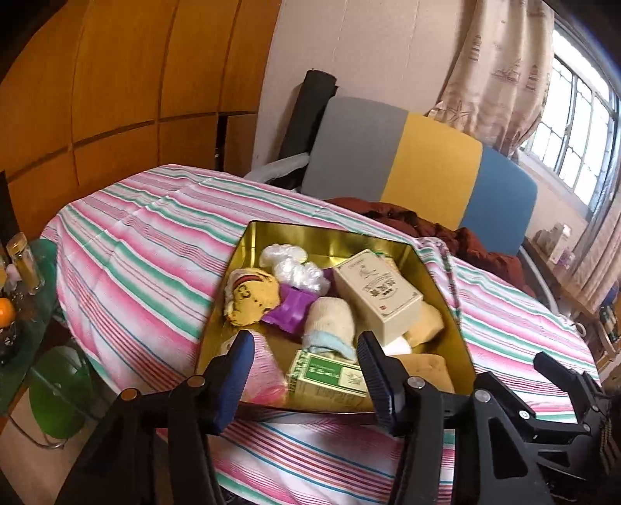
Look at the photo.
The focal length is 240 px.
how far apart the cream carton at 379,297 and the rolled sock at 330,323
Answer in centimeters. Leave out the unit.

5.4

Depth reading at the yellow plush at 252,297, in centimeters? Leave out the unit.

23.5

Checking: how far is the purple wrapper at 291,307 from the yellow plush at 252,297, in centimeters? Leave out the unit.

4.4

Find the depth of the striped cloth at 148,241. Answer in centimeters. Leave out the unit.

35.2

If I drew a straight line from the striped cloth at 148,241 to the green carton at 330,379, how long would it be, in centimeters? Leave out the unit.

36.8

Estimate how far from the lens the purple wrapper at 291,307 is. Answer in centimeters. Leave out the unit.

25.4

